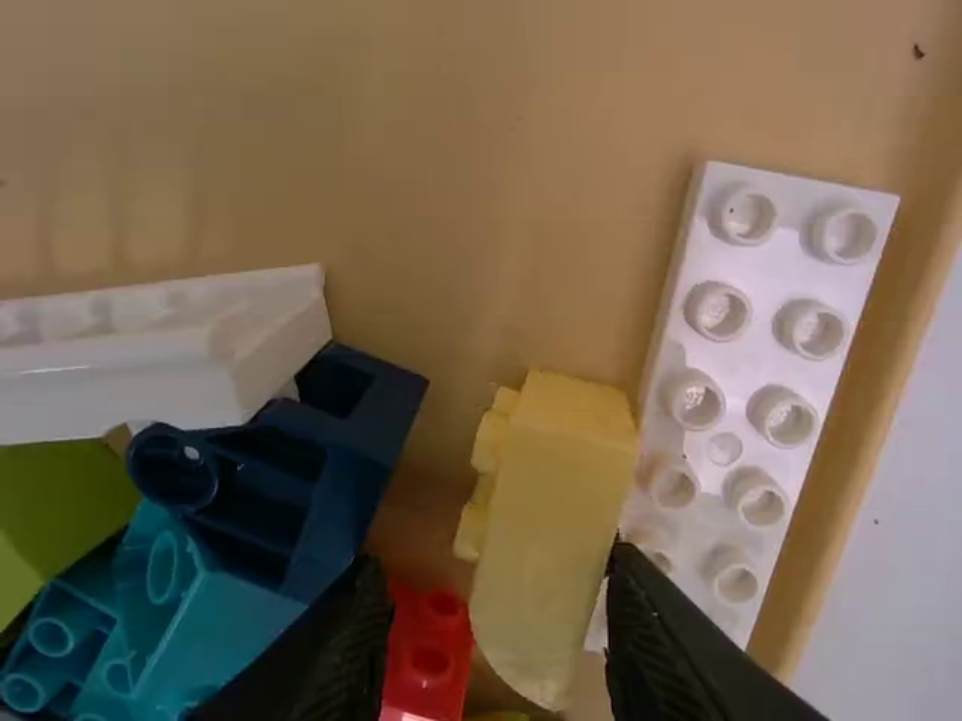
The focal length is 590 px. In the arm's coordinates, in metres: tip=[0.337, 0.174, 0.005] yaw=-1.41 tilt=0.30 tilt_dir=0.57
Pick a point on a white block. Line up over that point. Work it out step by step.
White block: pixel (756, 353)
Going straight down, the gripper lands at: (497, 578)
Error right in the picture ≈ 0.044 m
Error up in the picture ≈ 0.033 m
Picture right, in the arm's axes = (cos(yaw), sin(yaw)) = (cos(-1.41), sin(-1.41)) = (0.160, -0.987)
Picture up, in the arm's axes = (-sin(yaw), cos(yaw)) = (0.987, 0.160)
Move = error right × picture right + error up × picture up = 0.044 × (0.160, -0.987) + 0.033 × (0.987, 0.160) = (0.040, -0.038) m
Goal = tip + move = (0.337, 0.174) + (0.040, -0.038) = (0.377, 0.136) m
Length of the move = √(0.040² + (-0.038)²) = 0.055 m
Lined up to begin with (within 0.02 m)? 0.055 ≥ 0.02, so no
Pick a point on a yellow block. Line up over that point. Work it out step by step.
Yellow block: pixel (559, 505)
Going straight down, the gripper lands at: (497, 578)
Error right in the picture ≈ 0.010 m
Error up in the picture ≈ 0.013 m
Picture right, in the arm's axes = (cos(yaw), sin(yaw)) = (cos(-1.41), sin(-1.41)) = (0.160, -0.987)
Picture up, in the arm's axes = (-sin(yaw), cos(yaw)) = (0.987, 0.160)
Move = error right × picture right + error up × picture up = 0.010 × (0.160, -0.987) + 0.013 × (0.987, 0.160) = (0.014, -0.008) m
Goal = tip + move = (0.337, 0.174) + (0.014, -0.008) = (0.351, 0.166) m
Length of the move = √(0.014² + (-0.008)²) = 0.016 m
Lined up to begin with (within 0.02 m)? 0.016 < 0.02, so yes
